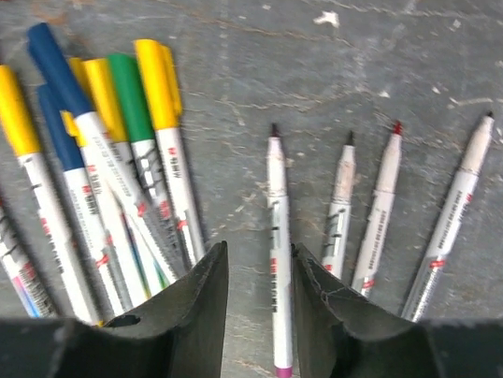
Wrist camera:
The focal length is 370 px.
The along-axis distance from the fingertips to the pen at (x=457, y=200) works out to 39 mm.
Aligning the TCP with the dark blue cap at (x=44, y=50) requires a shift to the left.
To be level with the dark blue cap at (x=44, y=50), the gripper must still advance 73 mm.
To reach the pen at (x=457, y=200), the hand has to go right.
